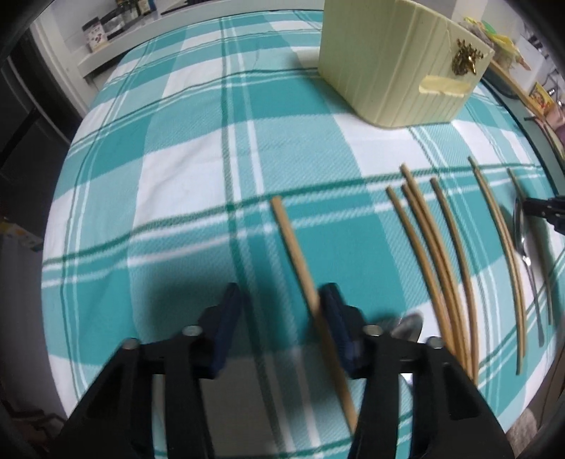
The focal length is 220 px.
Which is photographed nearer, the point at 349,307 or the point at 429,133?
the point at 349,307

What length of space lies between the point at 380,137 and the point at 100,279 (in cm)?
26.2

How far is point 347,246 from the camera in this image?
0.133 meters

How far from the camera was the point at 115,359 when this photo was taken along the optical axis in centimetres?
5.4

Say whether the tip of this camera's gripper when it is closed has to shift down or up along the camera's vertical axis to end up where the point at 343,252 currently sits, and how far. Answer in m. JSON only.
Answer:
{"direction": "up", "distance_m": 0.023}

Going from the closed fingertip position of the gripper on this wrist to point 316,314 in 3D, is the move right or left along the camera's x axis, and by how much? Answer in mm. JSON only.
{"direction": "right", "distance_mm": 21}

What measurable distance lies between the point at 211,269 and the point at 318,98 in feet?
0.598

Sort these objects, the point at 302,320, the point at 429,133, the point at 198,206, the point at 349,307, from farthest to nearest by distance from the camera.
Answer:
1. the point at 429,133
2. the point at 198,206
3. the point at 302,320
4. the point at 349,307

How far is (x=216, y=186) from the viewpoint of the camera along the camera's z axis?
0.148 m

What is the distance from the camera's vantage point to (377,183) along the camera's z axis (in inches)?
5.86

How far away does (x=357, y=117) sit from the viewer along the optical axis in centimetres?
17.4

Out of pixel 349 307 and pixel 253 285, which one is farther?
pixel 253 285

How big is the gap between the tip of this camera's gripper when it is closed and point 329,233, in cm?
4.7

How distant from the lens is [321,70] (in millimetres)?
191

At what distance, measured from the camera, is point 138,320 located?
0.376 feet

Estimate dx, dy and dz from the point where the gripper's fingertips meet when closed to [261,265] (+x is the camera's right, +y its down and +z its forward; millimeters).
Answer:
(-11, -16, -2)

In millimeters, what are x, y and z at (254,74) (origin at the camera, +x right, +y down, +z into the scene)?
(-31, -182, 199)

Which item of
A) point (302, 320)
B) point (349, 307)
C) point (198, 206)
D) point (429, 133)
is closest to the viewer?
point (349, 307)

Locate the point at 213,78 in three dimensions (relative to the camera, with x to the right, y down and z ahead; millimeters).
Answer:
(-79, -182, 199)

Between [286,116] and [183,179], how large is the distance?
0.338ft

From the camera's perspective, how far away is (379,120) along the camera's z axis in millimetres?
163

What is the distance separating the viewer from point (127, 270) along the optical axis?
125 mm

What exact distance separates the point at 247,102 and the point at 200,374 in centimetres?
21.2

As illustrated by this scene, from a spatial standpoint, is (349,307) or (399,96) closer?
(349,307)

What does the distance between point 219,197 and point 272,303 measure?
79mm

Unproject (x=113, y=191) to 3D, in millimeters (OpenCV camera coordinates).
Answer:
(-149, -38, 150)

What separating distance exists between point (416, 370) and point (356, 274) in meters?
0.073
